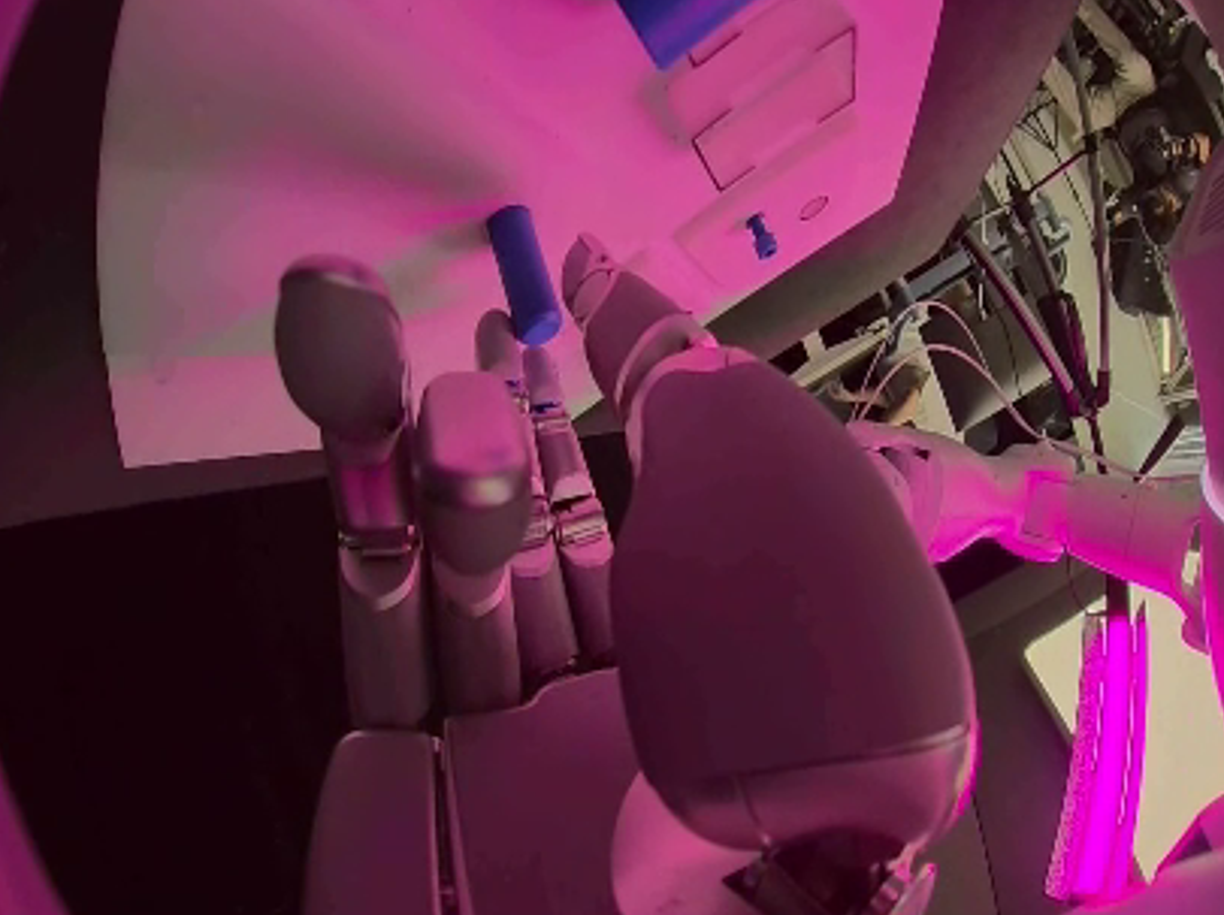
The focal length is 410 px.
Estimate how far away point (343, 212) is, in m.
0.10
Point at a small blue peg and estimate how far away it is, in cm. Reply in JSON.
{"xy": [527, 273], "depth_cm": 12.5}
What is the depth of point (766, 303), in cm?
41.7
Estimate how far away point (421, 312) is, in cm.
16.5
